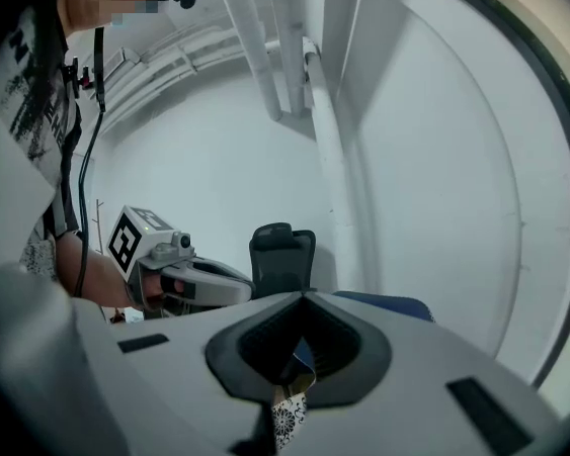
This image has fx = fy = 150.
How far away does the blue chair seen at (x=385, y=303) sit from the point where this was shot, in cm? Around 32.7 cm
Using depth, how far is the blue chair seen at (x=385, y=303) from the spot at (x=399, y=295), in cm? Around 36.0 cm
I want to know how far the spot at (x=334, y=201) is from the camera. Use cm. Around 64.1 cm
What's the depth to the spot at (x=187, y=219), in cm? Around 139.8 cm
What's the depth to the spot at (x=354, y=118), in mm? Around 721 mm
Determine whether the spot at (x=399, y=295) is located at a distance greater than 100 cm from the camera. No
